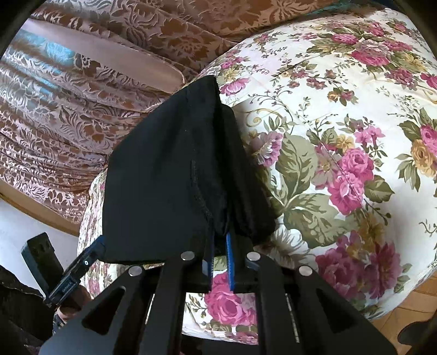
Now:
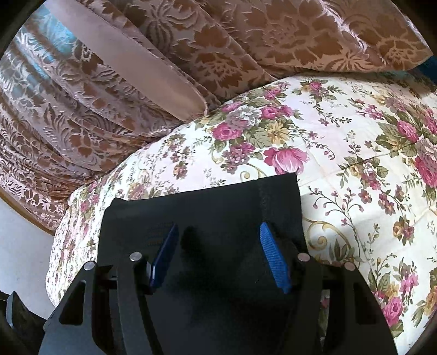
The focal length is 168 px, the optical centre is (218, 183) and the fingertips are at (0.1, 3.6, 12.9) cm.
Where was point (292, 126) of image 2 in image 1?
[241, 67]
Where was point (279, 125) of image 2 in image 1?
[232, 69]
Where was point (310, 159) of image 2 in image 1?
[251, 80]
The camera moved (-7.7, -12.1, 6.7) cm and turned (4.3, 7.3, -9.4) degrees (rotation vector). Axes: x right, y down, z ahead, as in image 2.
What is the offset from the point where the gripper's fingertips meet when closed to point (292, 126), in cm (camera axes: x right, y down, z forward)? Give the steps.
Same point in image 1: (241, 67)
Lens distortion: significant, but it mostly cancels in the depth
With the camera's turn undone = (241, 67) rotated by (-4.3, -7.3, 9.4) degrees = (235, 89)
Disparity in x = 235 - 292 = -57 px
Pixels from centre = 235 - 218 = 17 px
Depth = (focal length * move right - pixels from centre * move ahead) / disparity = (168 * (-7.7) - 17 * 6.7) / (-57) = (-1293.6 - 113.9) / (-57) = -1407.5 / (-57) = 24.7 cm
Right of the camera ≈ 12.2 cm
Down from the camera ≈ -9.3 cm
Offset = (right, down, depth) - fingertips = (12.2, -9.3, 24.7) - (0.1, 3.6, 12.9) = (12.1, -12.9, 11.8) cm
Is that point where the fingertips would close? no
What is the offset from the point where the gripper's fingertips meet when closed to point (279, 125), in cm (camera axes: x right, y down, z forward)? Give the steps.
Same point in image 1: (232, 69)
Lens distortion: significant, but it mostly cancels in the depth
With the camera's turn undone = (232, 69) rotated by (-4.3, -7.3, 9.4) degrees = (227, 89)
Disparity in x = 227 - 279 = -52 px
Pixels from centre = 227 - 218 = 9 px
Depth = (focal length * move right - pixels from centre * move ahead) / disparity = (168 * (-7.7) - 9 * 6.7) / (-52) = (-1293.6 - 60.3) / (-52) = -1353.9 / (-52) = 26.0 cm
Right of the camera ≈ 10.4 cm
Down from the camera ≈ -9.8 cm
Offset = (right, down, depth) - fingertips = (10.4, -9.8, 26.0) - (0.1, 3.6, 12.9) = (10.3, -13.4, 13.1) cm
Is that point where the fingertips would close? no
